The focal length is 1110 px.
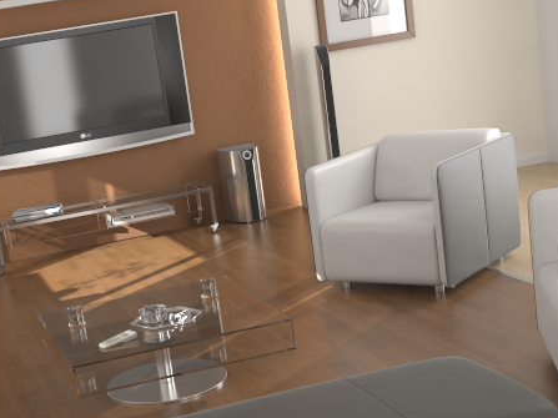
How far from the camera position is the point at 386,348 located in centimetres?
484

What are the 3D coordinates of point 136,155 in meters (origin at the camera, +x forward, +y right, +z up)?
(8.01, -1.03, 0.39)

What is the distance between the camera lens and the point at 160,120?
7945 mm

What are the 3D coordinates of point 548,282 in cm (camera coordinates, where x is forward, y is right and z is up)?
(422, 99, -28)

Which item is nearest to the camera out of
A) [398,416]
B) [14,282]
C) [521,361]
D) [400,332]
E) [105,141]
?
[398,416]

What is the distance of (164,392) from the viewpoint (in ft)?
15.0

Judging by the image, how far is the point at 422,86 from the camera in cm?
845

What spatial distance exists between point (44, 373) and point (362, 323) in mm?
1510

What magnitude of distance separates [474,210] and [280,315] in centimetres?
159

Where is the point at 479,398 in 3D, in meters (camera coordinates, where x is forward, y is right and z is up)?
(3.22, 0.57, -0.54)

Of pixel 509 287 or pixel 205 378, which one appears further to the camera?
pixel 509 287

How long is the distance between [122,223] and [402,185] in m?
2.32

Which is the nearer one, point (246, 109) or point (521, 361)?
point (521, 361)

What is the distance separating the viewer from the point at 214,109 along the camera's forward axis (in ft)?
26.8

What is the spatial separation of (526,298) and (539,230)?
0.96 meters

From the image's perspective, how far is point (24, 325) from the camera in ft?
19.6

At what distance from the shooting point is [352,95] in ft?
27.1

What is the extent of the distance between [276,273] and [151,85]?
6.99 ft

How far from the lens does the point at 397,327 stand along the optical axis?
513 centimetres

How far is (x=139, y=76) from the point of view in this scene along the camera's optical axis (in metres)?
7.86

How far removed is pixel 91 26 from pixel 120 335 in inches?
150

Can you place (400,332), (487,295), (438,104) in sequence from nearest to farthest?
(400,332), (487,295), (438,104)

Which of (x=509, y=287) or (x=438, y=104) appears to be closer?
(x=509, y=287)
